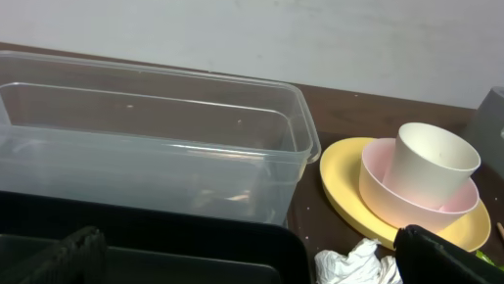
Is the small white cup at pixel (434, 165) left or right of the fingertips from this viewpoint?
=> right
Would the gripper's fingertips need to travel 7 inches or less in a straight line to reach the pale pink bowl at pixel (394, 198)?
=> No
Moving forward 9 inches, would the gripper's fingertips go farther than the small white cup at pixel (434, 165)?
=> Yes
